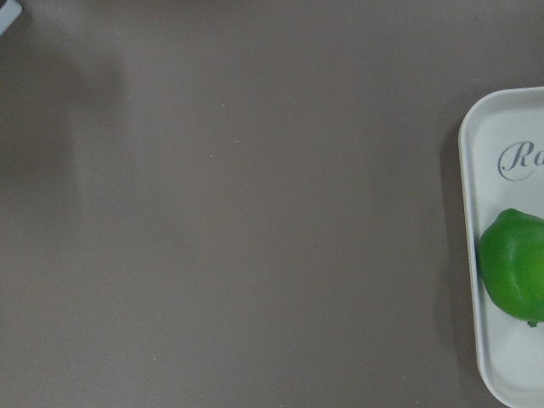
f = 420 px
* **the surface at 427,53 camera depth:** 303 mm
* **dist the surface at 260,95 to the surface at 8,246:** 216 mm
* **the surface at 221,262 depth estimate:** 300 mm
